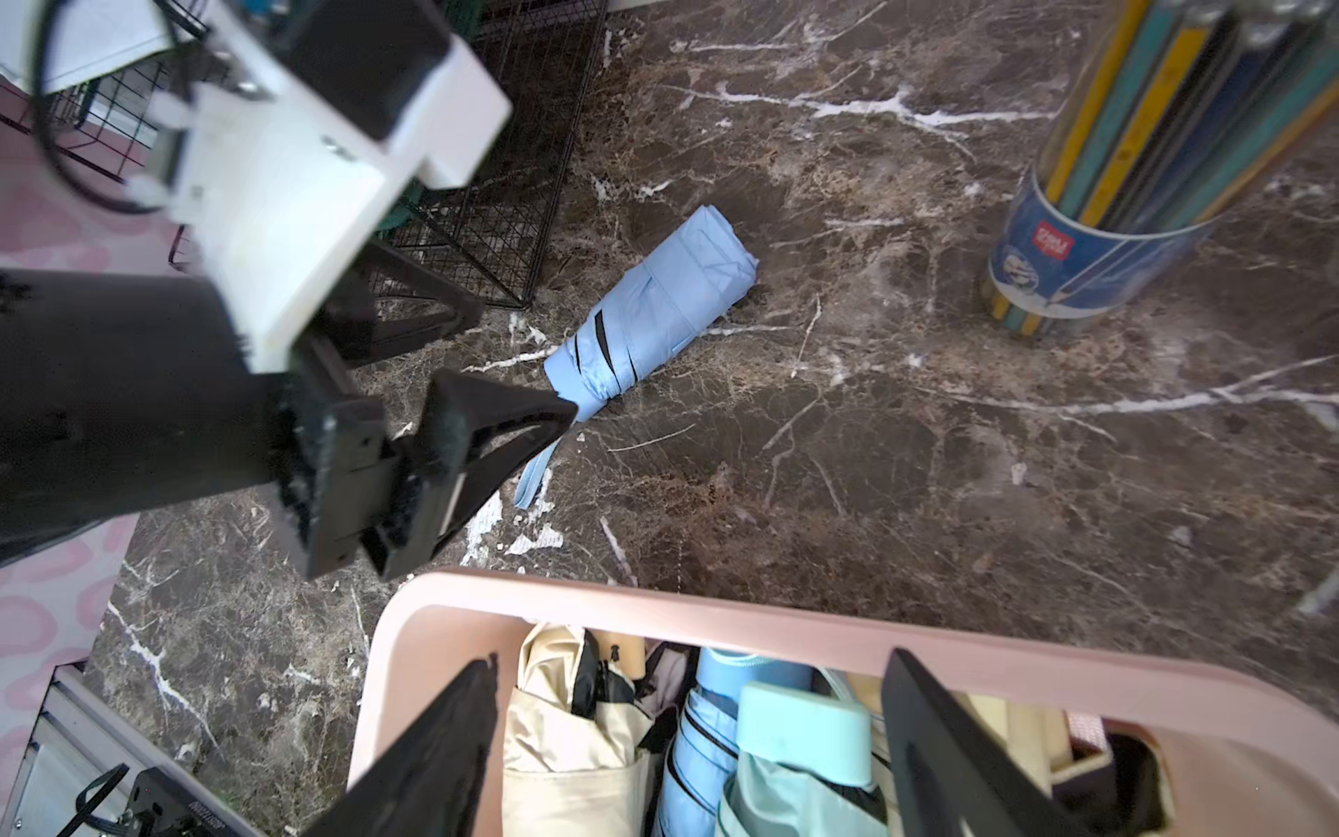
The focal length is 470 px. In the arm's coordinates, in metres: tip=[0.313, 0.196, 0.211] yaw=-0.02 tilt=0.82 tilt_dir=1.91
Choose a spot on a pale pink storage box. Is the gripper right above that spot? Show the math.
Pale pink storage box: pixel (724, 617)
Spot straight below the gripper: (743, 652)
Gap right in the image ≈ -0.005 m
Gap up in the image ≈ 0.010 m
Image right, in the arm's axes = (cos(yaw), sin(yaw)) = (cos(-0.02), sin(-0.02)) = (1.000, -0.020)
Image up, in the arm's axes = (-sin(yaw), cos(yaw)) = (0.020, 1.000)
Move = gap right × image right + gap up × image up = -0.005 × (1.000, -0.020) + 0.010 × (0.020, 1.000) = (-0.005, 0.010) m
New position = tip + move = (0.313, 0.196) + (-0.005, 0.010) = (0.308, 0.206) m
Distance to move = √((-0.005)² + 0.010²) = 0.011 m
Lined up (within 0.02 m)? 0.011 < 0.02, so yes
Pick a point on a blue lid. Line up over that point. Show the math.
Blue lid: pixel (1086, 238)
Spot straight below the gripper: (743, 652)
Gap right in the image ≈ 0.129 m
Gap up in the image ≈ 0.139 m
Image right, in the arm's axes = (cos(yaw), sin(yaw)) = (cos(-0.02), sin(-0.02)) = (1.000, -0.020)
Image up, in the arm's axes = (-sin(yaw), cos(yaw)) = (0.020, 1.000)
Move = gap right × image right + gap up × image up = 0.129 × (1.000, -0.020) + 0.139 × (0.020, 1.000) = (0.132, 0.136) m
New position = tip + move = (0.313, 0.196) + (0.132, 0.136) = (0.445, 0.332) m
Distance to move = √(0.132² + 0.136²) = 0.190 m
Lined up before moving (within 0.02 m)? 0.190 ≥ 0.02, so no
